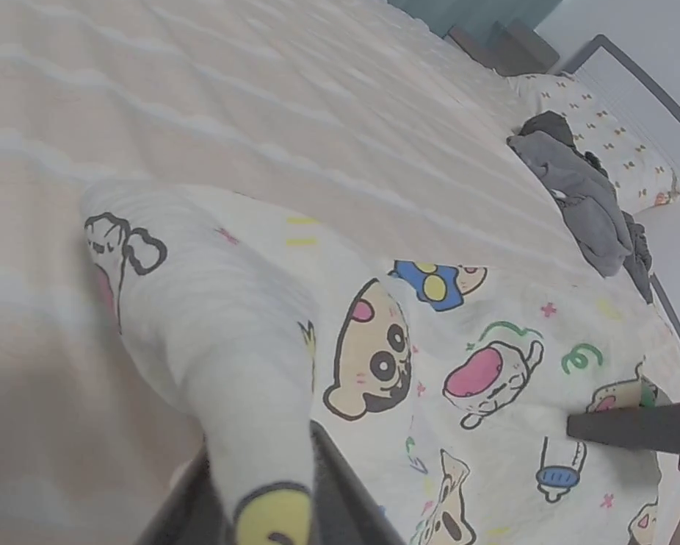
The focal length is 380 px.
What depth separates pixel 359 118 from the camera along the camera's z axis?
1.275 ft

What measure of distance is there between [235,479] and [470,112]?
0.746 m

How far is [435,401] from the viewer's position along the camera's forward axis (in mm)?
175

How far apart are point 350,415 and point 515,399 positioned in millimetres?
104

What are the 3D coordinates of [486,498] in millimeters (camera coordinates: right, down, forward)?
(67, 99, 156)

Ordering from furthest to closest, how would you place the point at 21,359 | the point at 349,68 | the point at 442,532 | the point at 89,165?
the point at 349,68 > the point at 89,165 > the point at 442,532 > the point at 21,359

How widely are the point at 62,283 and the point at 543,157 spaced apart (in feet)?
2.746

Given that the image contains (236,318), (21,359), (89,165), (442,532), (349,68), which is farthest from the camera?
(349,68)

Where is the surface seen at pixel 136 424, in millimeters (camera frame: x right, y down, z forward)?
(-75, 60, 129)

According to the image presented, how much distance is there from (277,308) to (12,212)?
145 millimetres

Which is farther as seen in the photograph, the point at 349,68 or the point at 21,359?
the point at 349,68

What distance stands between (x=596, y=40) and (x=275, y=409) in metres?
1.998

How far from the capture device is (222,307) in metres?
0.075

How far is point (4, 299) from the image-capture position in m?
0.116

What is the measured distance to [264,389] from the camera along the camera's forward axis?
0.067 metres

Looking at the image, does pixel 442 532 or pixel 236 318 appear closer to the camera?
pixel 236 318

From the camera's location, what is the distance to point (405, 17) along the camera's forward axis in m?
1.041

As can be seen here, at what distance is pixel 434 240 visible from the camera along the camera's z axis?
0.346 meters

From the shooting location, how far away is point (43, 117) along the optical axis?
0.159 meters

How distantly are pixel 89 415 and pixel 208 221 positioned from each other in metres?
0.092

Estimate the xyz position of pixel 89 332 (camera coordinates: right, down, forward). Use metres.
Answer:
(-0.100, 0.027, 0.133)

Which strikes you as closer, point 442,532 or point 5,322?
point 5,322

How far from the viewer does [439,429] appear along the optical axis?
0.545 feet
